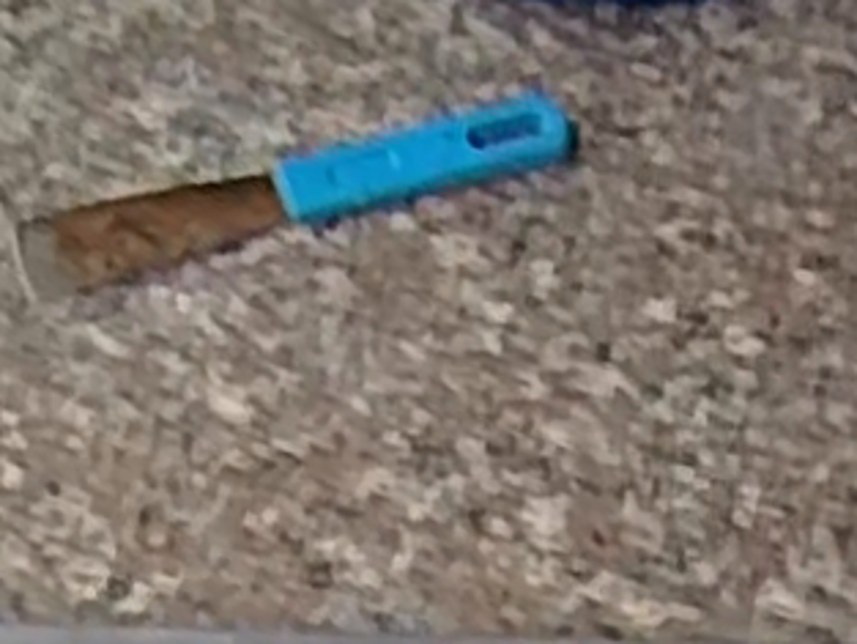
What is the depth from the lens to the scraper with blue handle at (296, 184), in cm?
47.4
